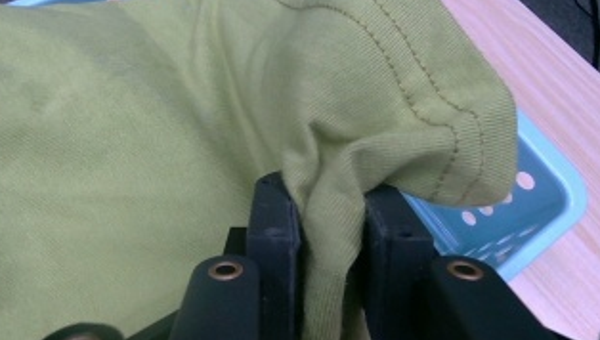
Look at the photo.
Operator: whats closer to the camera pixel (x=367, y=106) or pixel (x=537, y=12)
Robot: pixel (x=367, y=106)
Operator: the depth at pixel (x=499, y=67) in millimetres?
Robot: around 304 mm
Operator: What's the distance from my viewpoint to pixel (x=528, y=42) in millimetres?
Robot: around 319 mm
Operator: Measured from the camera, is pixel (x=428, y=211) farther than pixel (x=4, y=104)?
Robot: yes
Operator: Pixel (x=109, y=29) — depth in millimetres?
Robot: around 145 mm
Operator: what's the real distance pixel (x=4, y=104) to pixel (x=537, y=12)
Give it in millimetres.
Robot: around 1493 mm
